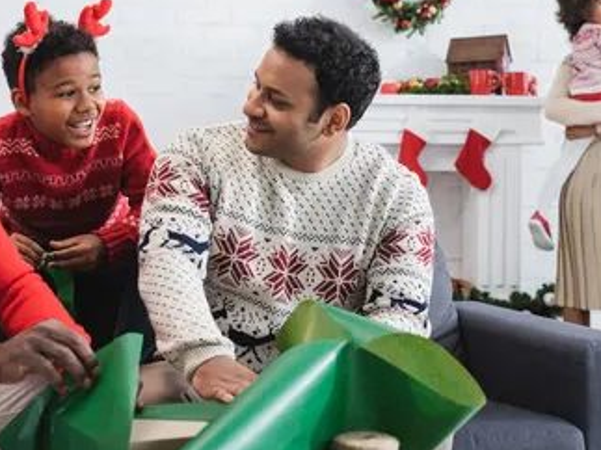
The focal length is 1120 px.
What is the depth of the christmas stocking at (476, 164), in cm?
480.1
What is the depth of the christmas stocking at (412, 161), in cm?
474.2
